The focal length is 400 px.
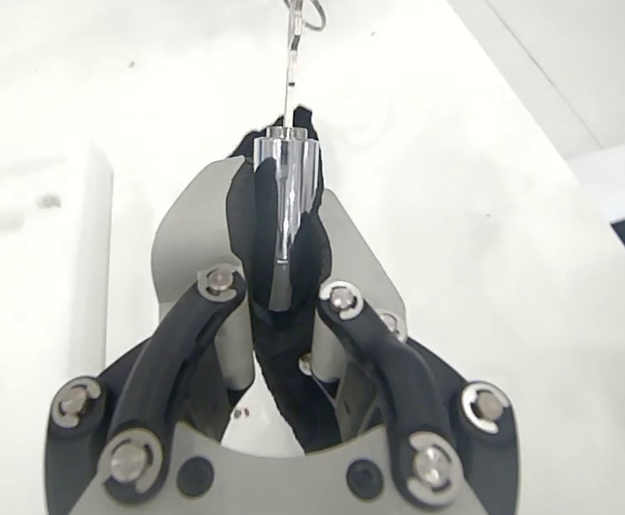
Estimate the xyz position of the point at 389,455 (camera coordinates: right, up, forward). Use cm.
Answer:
(1.2, -3.1, 6.8)

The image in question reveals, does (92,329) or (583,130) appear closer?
(92,329)

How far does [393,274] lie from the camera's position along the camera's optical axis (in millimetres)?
287

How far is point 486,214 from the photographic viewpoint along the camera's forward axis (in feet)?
1.014

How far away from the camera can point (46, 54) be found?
379 mm

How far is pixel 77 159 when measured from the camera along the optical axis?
0.276 meters

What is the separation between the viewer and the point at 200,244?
9.3 centimetres

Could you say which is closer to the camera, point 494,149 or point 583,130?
point 494,149

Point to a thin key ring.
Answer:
(314, 3)

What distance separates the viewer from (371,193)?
31.5 centimetres

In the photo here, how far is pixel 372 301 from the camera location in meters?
0.093

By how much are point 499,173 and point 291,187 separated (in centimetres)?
27.1

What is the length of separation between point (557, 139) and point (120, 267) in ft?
4.270

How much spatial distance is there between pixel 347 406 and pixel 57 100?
0.409 m

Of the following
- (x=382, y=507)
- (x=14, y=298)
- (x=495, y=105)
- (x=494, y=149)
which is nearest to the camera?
(x=382, y=507)

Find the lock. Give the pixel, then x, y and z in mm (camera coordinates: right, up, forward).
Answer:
(290,184), at (-6, 20, 110)

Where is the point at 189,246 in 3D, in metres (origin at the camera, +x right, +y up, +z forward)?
(-0.029, 0.003, 0.092)

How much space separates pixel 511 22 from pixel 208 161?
5.146 ft

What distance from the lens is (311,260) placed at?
0.355 feet
